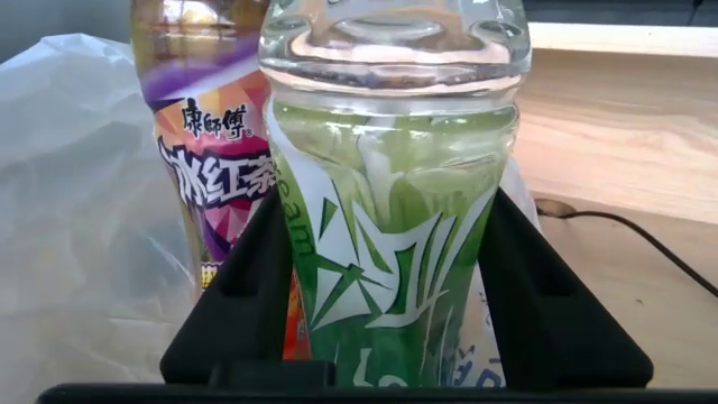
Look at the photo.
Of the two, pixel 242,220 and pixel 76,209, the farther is pixel 76,209.
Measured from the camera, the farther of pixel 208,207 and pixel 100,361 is pixel 100,361.
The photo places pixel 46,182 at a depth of 20 cm.
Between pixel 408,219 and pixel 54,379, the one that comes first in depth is pixel 408,219.
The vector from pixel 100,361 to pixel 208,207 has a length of 14 cm.
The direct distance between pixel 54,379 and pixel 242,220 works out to 14 cm.
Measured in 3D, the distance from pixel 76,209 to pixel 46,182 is 3 cm.
